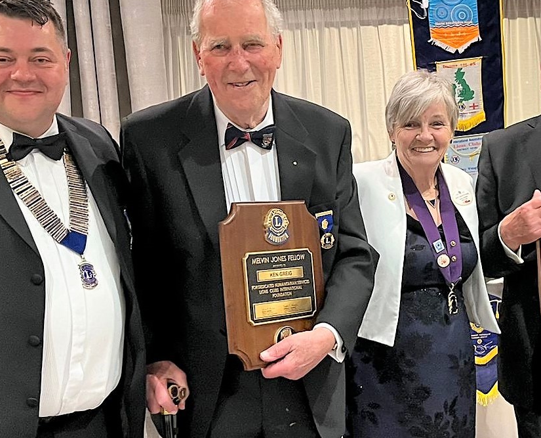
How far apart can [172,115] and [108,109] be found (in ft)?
7.46

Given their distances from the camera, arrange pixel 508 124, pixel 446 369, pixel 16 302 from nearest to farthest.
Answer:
pixel 16 302 → pixel 446 369 → pixel 508 124

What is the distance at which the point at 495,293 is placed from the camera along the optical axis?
438 cm

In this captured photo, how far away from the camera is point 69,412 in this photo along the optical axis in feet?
6.37

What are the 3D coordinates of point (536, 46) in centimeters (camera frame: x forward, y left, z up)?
(484, -149, 97)

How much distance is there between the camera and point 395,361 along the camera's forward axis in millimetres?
2332

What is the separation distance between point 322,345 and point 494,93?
2.87m

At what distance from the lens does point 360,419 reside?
2385 millimetres

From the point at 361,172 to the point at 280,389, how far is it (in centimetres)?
70

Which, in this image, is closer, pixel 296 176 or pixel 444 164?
pixel 296 176

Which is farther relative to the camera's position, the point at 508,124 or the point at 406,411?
the point at 508,124

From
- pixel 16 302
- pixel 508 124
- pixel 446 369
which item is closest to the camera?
pixel 16 302

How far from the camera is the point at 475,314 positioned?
2430mm

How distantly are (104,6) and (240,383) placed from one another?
2.75 metres

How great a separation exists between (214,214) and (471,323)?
86cm

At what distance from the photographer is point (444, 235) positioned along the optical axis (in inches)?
93.4

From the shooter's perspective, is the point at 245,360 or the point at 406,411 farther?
the point at 406,411

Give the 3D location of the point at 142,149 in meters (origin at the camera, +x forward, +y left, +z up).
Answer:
(2.14, 0.30, 0.16)

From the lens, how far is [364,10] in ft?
15.9

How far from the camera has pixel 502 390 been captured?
2456 millimetres

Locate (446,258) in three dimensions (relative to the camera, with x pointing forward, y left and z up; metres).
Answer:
(2.33, -0.48, -0.11)

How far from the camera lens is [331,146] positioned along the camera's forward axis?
86.8 inches

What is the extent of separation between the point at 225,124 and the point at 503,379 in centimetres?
107
